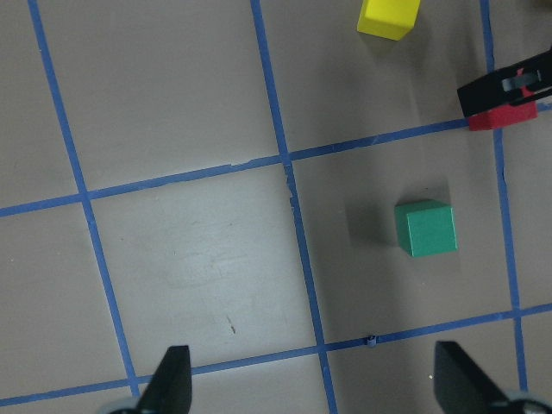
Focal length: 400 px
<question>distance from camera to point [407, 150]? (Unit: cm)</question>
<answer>45.3 cm</answer>
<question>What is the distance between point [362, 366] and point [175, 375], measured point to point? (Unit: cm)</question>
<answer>42.0 cm</answer>
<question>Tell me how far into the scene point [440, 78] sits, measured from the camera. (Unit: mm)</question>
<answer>441 mm</answer>
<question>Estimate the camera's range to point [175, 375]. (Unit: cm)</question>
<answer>12.6 cm</answer>
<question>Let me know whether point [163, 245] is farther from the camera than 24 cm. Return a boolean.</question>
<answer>True</answer>
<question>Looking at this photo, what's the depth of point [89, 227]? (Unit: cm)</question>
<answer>47.0 cm</answer>
